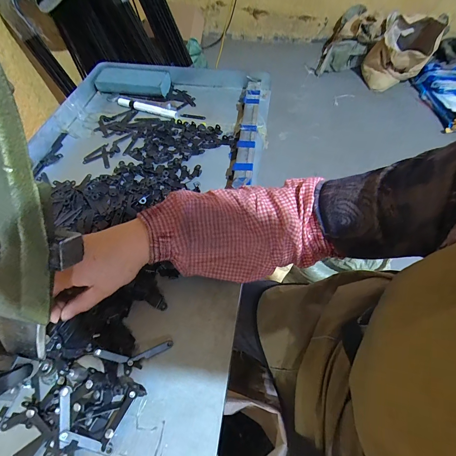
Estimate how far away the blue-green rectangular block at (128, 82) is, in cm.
59.5
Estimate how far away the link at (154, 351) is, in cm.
31.3
